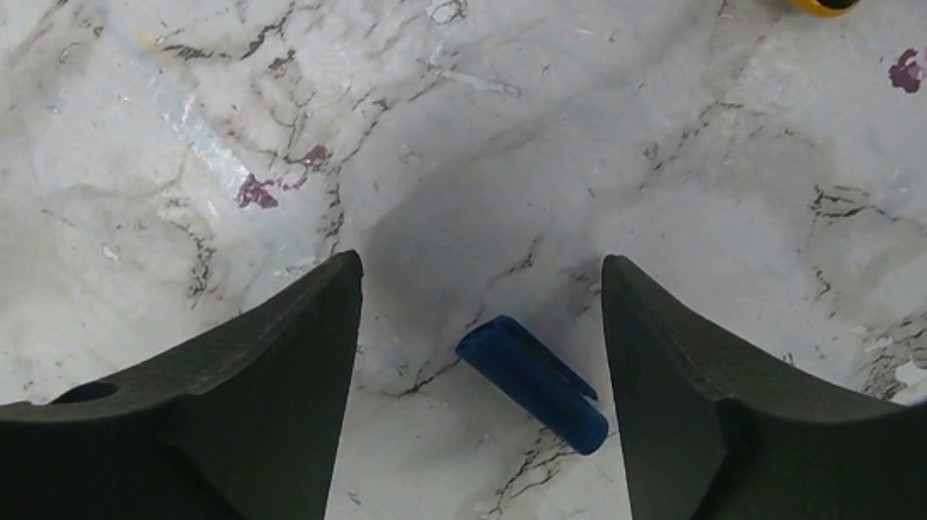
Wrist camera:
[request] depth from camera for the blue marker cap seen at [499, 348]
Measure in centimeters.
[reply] About 15.7cm.
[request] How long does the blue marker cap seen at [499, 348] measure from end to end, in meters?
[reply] About 0.043m.
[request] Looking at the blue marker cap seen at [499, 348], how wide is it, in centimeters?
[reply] About 1.5cm.
